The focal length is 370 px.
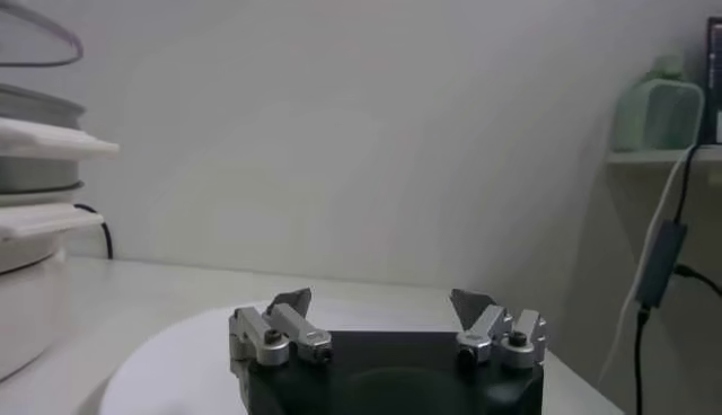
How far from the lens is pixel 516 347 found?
14.5 centimetres

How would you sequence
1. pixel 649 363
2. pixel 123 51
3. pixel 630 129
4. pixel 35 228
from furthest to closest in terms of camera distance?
pixel 649 363
pixel 630 129
pixel 123 51
pixel 35 228

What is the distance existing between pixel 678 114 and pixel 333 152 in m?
0.607

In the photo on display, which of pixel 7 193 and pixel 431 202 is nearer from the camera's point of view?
pixel 7 193

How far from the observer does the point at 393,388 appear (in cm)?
12.5

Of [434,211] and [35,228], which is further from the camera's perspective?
[434,211]

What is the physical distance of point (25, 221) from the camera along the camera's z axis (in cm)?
25.1

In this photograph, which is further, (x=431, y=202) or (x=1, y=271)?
(x=431, y=202)

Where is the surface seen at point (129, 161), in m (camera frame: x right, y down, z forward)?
(-0.382, -0.076, 0.593)

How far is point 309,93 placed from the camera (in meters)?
0.610

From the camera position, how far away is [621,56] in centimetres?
65.7

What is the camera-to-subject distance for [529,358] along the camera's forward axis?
142 mm

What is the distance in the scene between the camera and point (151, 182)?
1.970 ft

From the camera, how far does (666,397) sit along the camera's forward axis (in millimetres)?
748

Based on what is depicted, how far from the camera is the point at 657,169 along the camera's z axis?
0.650m

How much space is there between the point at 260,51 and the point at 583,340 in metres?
0.803

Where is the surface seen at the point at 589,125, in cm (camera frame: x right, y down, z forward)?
(40.8, -15.2, 66.8)

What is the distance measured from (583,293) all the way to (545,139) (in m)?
0.311

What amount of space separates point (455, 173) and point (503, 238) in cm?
15.4

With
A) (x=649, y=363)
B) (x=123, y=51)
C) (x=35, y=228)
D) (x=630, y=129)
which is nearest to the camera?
(x=35, y=228)

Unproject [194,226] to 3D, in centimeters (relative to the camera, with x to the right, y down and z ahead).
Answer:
(-28.5, 2.8, 61.5)

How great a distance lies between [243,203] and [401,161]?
27.7 centimetres

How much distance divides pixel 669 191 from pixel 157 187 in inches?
35.36
